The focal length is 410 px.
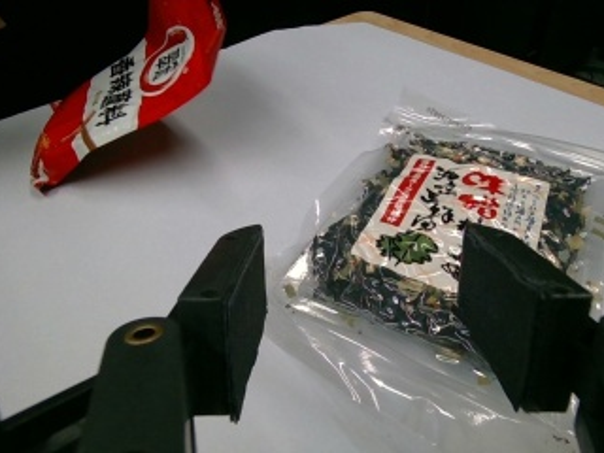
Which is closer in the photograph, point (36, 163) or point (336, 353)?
point (336, 353)

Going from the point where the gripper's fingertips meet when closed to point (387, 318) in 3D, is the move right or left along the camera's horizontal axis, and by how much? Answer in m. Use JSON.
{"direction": "right", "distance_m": 0.031}

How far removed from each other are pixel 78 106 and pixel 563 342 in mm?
411

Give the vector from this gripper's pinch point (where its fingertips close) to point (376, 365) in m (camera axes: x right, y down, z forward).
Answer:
(0.023, 0.065, 0.099)

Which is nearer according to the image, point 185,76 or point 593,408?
point 593,408

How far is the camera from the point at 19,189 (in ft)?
1.18

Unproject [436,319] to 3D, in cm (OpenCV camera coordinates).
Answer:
(7.1, 4.9, 21.2)

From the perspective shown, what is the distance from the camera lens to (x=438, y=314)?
0.700 ft

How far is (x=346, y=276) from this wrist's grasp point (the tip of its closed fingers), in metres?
0.13

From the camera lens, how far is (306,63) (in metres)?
0.48

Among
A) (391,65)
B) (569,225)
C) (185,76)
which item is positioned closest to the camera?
(569,225)

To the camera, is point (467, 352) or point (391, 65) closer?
point (467, 352)

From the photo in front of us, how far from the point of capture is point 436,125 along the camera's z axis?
34.6 cm

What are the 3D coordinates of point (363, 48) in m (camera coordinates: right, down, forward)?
(0.076, -0.220, 0.501)

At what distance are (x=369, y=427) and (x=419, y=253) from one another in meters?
0.10

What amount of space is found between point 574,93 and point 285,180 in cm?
30.8

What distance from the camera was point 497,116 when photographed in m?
0.36

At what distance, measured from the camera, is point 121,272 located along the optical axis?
0.919 feet

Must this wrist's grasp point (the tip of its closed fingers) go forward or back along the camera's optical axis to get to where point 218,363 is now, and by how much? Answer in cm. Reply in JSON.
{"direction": "back", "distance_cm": 4.0}

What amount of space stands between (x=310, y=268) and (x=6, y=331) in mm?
187

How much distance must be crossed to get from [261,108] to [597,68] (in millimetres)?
1965

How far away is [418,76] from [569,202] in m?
0.23

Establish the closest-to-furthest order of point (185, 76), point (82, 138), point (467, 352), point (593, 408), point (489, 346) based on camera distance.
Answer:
point (593, 408)
point (489, 346)
point (467, 352)
point (185, 76)
point (82, 138)

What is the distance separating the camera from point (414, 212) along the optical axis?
0.866 ft

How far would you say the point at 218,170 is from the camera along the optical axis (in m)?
0.35

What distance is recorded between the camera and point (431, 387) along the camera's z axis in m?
0.20

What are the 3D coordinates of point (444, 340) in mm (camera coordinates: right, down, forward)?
(73, 58, 205)
